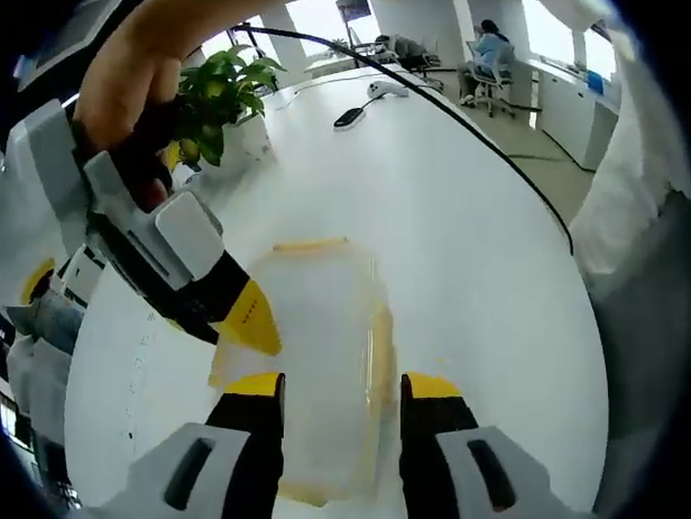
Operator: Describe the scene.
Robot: A wide-angle view shows a smooth white surface with a pale rectangular patch edged in yellowish tape, a leafy green plant and a black cable. Gripper jaws with yellow tips reach in from the bottom, and a hand holds another yellow-tipped gripper at the left. People sit in the background of a bright room with windows.
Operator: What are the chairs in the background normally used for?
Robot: Sitting on
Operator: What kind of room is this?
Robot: An office or lab workspace
Operator: Please tell me the depth of the potted plant located at (220, 98) as seen from the camera. Give it in cm. Tell me briefly.
Robot: Roughly 33.2 cm from the viewpoint.
Operator: The spot at (149, 229) from the point located at (481, 257), distance, in cm? Answer in a sentence.
Robot: My estimate is 25.9 cm.
Operator: 10 cm — is the point located at (481, 257) closer than that to the camera?
Robot: No.
Operator: What's the camera's distance to the spot at (365, 395), in cm? Tell me briefly.
Robot: Roughly 16.9 cm from the viewpoint.
